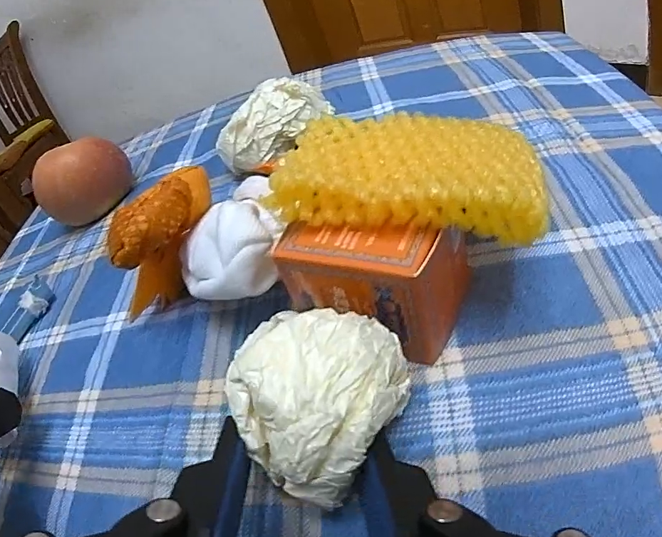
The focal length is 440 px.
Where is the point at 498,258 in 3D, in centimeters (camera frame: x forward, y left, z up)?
(16.3, -6.6, 0.5)

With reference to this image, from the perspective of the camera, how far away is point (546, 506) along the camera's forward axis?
9.6cm

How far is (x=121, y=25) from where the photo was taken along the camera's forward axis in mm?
1309

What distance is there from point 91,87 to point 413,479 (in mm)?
1884

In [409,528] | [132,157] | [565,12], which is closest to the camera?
[409,528]

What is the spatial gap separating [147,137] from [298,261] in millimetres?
344

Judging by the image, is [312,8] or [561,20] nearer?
[561,20]

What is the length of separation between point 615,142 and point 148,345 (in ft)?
0.85

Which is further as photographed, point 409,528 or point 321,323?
point 321,323

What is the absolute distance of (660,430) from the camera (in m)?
0.10

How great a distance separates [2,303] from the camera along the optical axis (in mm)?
267

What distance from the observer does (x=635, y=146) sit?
0.19 m

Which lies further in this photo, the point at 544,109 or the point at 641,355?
the point at 544,109

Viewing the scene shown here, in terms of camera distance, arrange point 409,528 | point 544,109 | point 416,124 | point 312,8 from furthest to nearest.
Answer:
point 312,8 > point 544,109 > point 416,124 > point 409,528

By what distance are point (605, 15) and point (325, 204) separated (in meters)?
1.63

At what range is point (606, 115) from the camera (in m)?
0.21

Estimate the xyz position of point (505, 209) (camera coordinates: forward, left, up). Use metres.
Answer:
(0.106, -0.045, 0.016)

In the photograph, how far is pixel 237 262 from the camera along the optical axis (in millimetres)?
140

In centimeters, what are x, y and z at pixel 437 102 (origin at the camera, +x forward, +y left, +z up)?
(26.6, -7.0, 11.0)

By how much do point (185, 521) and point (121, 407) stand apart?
0.11 meters

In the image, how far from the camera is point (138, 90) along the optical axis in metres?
1.51

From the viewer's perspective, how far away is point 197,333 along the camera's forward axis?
0.18 m

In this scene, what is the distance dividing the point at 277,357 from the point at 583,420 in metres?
0.09
